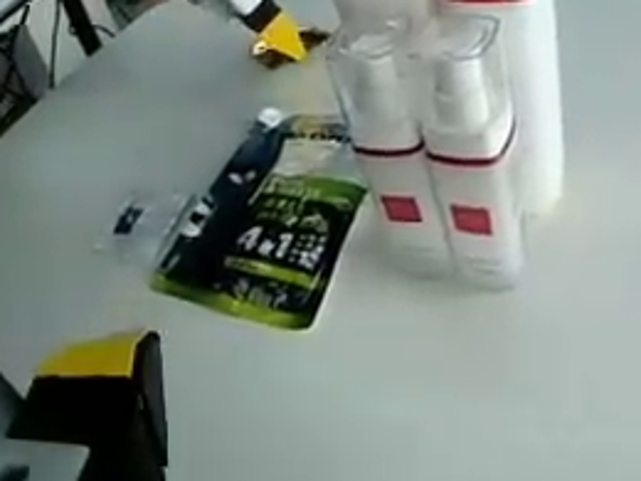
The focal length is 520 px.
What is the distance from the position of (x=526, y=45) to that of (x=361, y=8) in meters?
0.070

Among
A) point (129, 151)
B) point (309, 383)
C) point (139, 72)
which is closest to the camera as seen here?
point (309, 383)

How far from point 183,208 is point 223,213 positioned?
0.129ft

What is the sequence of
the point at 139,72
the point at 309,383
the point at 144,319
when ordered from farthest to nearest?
1. the point at 139,72
2. the point at 144,319
3. the point at 309,383

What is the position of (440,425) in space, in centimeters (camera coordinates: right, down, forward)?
(4.2, 7.4, 19.2)

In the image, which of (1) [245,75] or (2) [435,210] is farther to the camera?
(1) [245,75]

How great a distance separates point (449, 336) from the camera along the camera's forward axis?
0.216 meters

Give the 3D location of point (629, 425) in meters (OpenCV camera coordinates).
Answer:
(0.105, 0.076, 0.160)

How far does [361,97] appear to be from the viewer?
0.171 metres

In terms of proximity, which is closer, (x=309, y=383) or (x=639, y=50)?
(x=309, y=383)

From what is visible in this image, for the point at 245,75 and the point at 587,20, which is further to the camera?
the point at 245,75

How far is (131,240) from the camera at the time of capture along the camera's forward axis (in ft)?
1.095

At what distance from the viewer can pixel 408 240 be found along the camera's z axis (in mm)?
218

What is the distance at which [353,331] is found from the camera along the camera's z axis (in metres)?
0.235

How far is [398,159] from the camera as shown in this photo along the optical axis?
18.3 cm

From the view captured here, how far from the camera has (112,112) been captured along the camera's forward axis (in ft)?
1.579

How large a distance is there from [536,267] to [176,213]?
0.738ft

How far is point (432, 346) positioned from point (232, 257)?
4.83 inches

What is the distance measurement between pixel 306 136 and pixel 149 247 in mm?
128

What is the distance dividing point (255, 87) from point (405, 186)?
0.260m

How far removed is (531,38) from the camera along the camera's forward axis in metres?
0.168

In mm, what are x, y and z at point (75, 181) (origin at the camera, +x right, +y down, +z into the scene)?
(-214, -36, 414)

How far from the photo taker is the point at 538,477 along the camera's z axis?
163 mm
